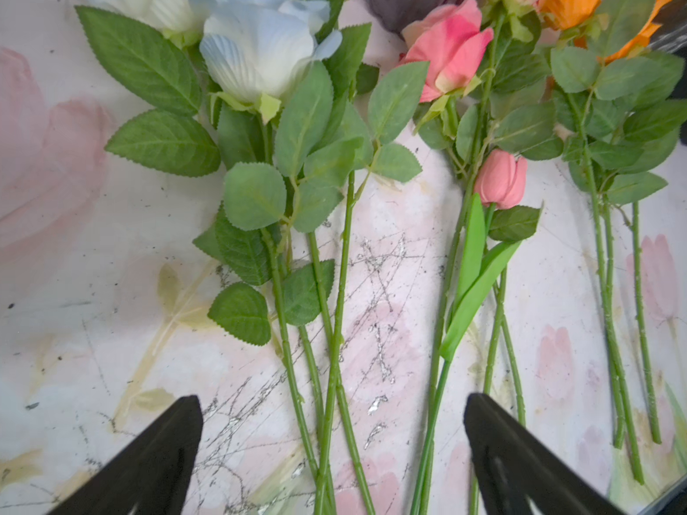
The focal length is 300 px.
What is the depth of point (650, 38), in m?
0.286
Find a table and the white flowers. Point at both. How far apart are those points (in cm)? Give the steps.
Table: pixel (32, 307), depth ~ 15.4 cm
White flowers: pixel (265, 49), depth ~ 13.7 cm
Offset in the image plane ~ 17.1 cm
Depth offset = 15.4 - 13.7 = 1.7 cm
Straight-line distance = sqrt(offset in the image plane**2 + depth offset**2) = sqrt(17.1**2 + 1.7**2) = 17.2 cm
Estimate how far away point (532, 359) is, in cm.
27.6
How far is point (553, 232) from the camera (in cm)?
30.5
